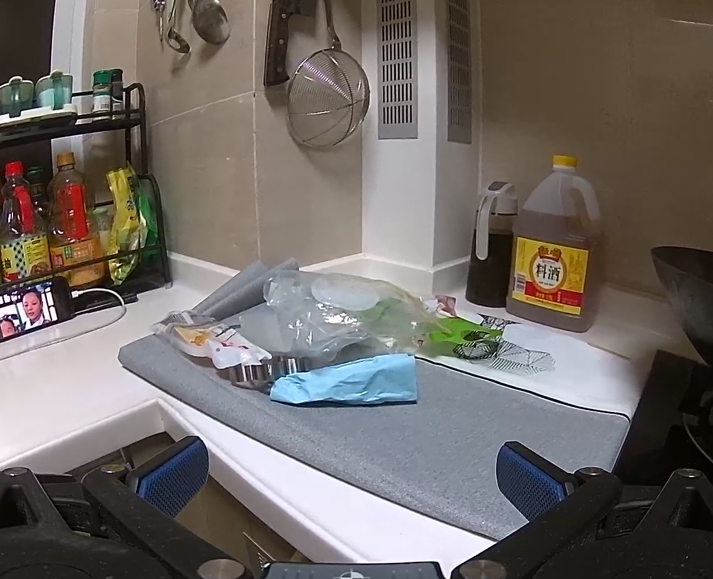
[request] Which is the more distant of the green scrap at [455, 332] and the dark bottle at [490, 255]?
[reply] dark bottle
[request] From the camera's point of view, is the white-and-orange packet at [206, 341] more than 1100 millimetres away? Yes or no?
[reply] No
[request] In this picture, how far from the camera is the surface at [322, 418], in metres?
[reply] 0.390
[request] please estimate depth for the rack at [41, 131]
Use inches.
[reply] 24.8
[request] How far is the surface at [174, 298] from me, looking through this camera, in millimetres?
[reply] 737
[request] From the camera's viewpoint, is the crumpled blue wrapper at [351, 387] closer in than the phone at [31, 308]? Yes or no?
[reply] Yes
